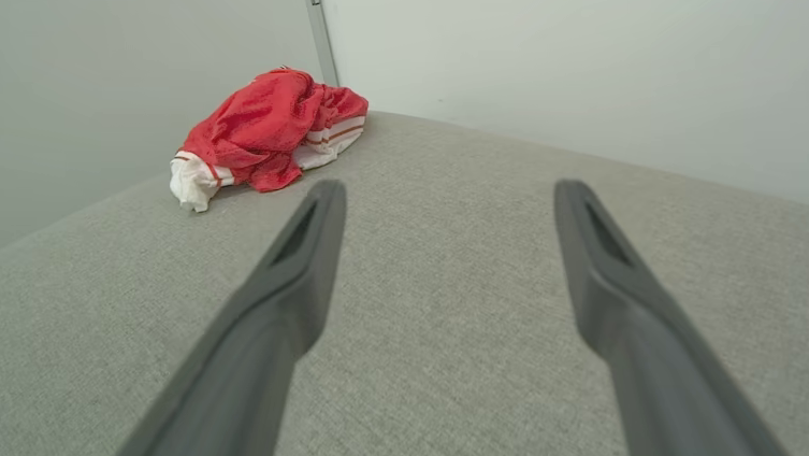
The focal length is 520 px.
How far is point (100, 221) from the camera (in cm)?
46.6
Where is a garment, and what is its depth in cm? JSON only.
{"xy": [268, 137], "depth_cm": 45.5}
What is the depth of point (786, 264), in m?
0.31
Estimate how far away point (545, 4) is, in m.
0.67
